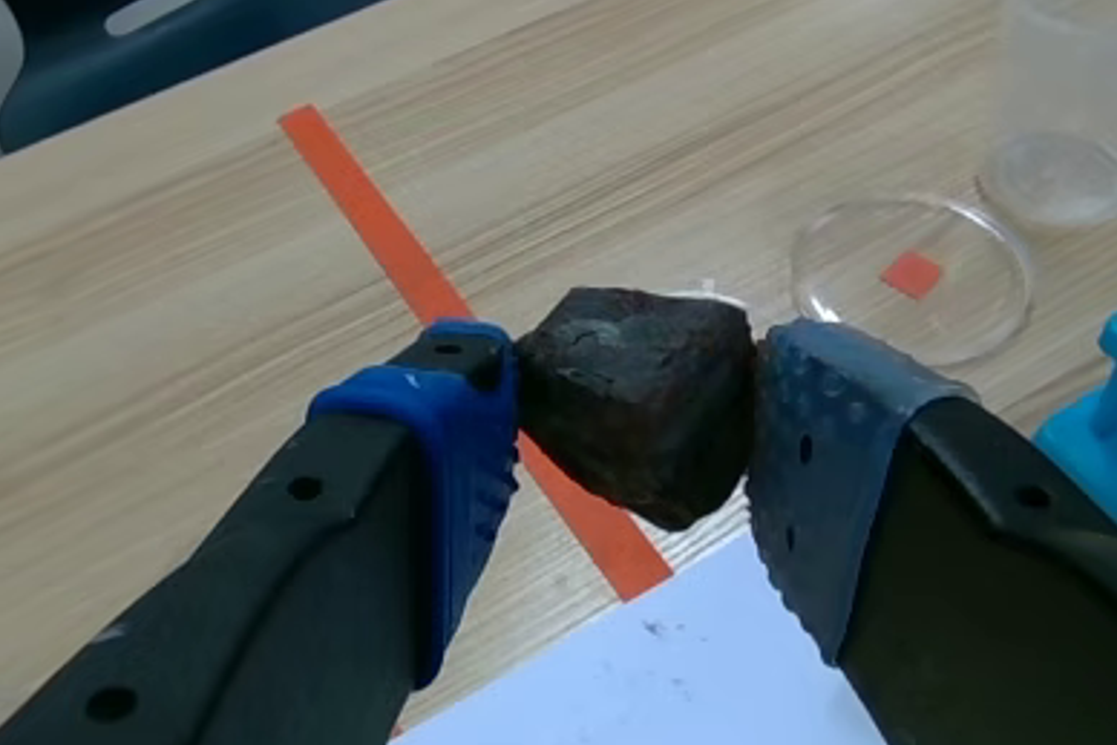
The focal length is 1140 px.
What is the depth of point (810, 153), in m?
0.502
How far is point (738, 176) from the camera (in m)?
0.498
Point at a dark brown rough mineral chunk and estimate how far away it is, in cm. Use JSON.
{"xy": [634, 384], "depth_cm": 13.1}
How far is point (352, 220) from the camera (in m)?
0.508
